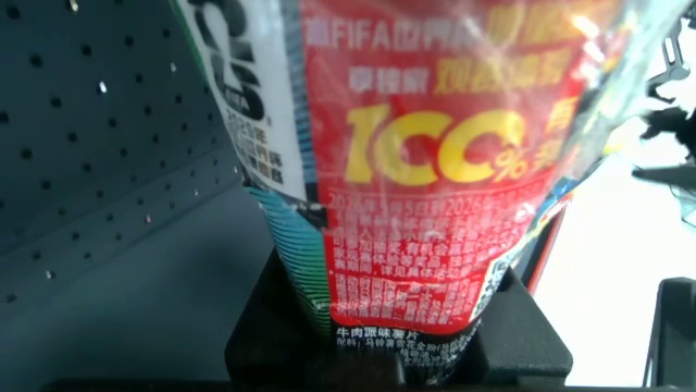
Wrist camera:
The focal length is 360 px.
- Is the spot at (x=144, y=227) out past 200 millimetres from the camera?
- Yes
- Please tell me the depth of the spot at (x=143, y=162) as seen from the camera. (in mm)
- Maybe 268 millimetres.
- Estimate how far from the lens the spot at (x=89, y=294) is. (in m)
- Its depth is about 0.266 metres.
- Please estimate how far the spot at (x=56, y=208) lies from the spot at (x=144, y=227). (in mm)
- Straight line: 73 millimetres.
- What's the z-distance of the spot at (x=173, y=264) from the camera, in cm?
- The spot at (x=173, y=264) sits about 29.8 centimetres away.
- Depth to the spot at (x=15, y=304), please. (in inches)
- Around 9.5 inches.
